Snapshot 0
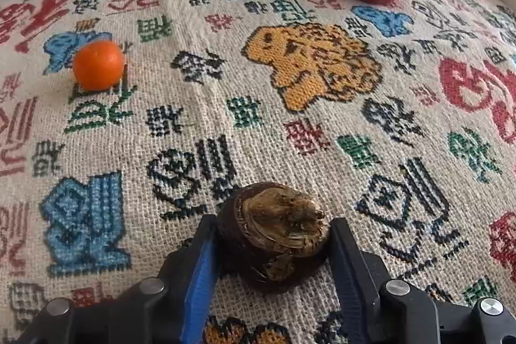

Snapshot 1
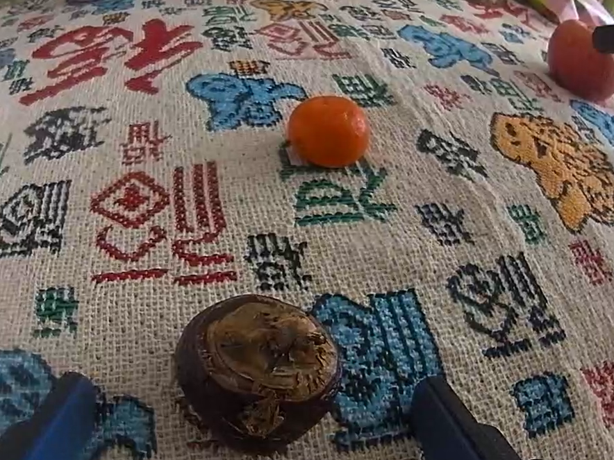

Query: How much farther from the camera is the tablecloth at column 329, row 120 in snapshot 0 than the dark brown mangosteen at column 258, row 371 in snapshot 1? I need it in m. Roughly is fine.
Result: 0.08 m
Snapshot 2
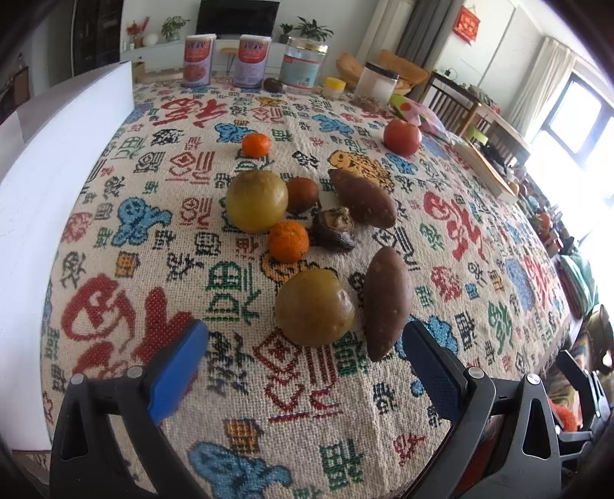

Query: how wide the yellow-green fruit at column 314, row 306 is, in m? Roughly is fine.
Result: ~0.04 m
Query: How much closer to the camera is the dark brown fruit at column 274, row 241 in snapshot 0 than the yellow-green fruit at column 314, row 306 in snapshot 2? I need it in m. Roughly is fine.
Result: 0.03 m
